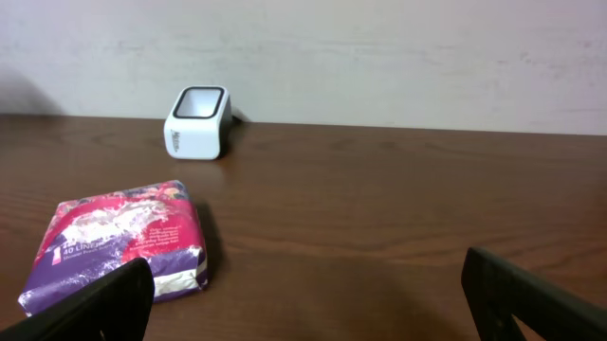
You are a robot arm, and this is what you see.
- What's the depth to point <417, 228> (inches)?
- I'd estimate 13.9 in.
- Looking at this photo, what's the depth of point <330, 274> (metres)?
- The depth is 0.300 m.
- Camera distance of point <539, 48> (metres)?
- Maybe 0.500 m.
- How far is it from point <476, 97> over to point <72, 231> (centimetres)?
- I get 61.9 cm.
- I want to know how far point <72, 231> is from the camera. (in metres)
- That's 0.274 m.
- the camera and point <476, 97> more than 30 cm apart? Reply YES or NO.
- YES.
